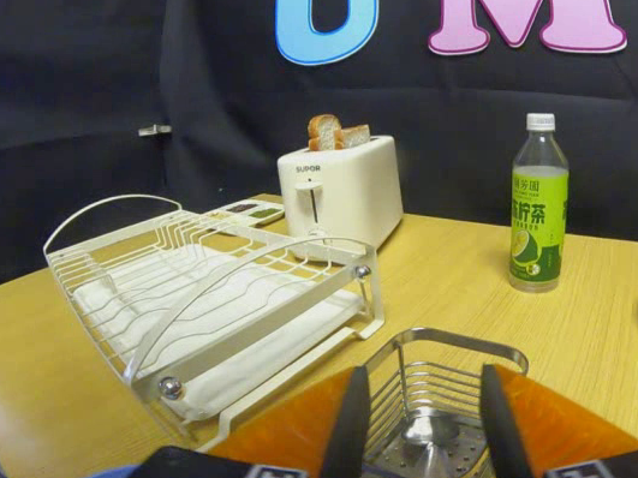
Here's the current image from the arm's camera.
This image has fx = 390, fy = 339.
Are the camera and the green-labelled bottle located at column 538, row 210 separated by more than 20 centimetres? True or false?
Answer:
True
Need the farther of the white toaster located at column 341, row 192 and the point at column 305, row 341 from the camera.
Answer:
The white toaster located at column 341, row 192
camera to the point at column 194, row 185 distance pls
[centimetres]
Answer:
117.4 centimetres
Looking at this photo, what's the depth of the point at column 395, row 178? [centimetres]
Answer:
63.7 centimetres
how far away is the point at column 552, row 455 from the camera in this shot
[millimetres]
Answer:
71 millimetres
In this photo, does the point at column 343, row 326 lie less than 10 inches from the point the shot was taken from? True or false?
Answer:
False
